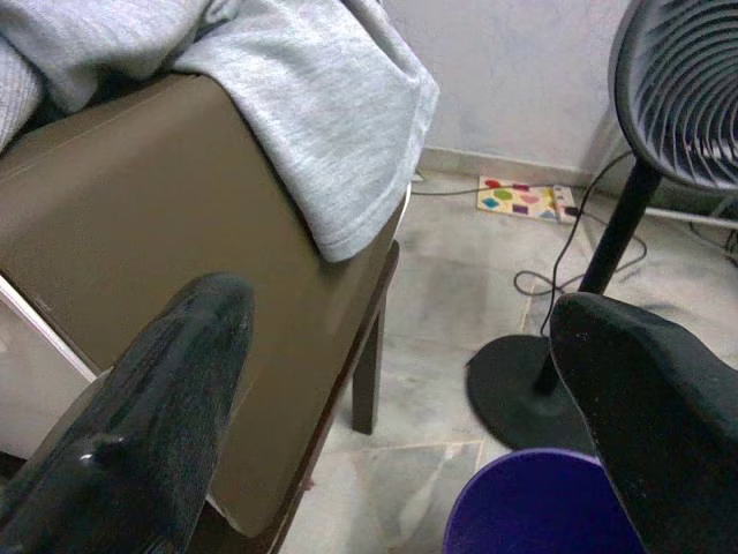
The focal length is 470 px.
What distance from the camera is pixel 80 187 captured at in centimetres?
14.6

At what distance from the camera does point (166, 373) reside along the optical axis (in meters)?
0.064

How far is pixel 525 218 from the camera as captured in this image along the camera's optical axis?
1365 mm

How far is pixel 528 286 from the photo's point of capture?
1160mm

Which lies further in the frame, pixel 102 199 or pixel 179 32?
pixel 179 32

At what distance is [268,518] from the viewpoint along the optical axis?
9.08 inches

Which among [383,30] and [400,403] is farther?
[400,403]

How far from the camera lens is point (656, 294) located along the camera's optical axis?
1.164m

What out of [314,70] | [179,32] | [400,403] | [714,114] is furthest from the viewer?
[400,403]

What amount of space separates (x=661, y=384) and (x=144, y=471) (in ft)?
0.231

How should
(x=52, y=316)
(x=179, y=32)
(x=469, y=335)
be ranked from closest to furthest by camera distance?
1. (x=52, y=316)
2. (x=179, y=32)
3. (x=469, y=335)

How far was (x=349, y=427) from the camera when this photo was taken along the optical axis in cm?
86.4

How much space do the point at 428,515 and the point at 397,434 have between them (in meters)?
0.145

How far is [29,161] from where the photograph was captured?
14.2cm

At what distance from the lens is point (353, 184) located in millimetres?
257

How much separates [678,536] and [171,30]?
0.727 feet

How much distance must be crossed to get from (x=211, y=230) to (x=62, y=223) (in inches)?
2.31

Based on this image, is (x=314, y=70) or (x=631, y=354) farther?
(x=314, y=70)

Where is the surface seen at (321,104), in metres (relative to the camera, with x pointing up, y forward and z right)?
(0.087, 0.237, -0.025)

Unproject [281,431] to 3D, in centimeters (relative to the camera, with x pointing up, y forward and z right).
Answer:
(-7.9, 24.3, -4.6)

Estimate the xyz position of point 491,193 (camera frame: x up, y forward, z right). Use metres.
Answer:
(0.259, 1.447, 0.371)

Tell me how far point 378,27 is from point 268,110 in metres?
0.109

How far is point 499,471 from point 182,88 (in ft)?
1.645
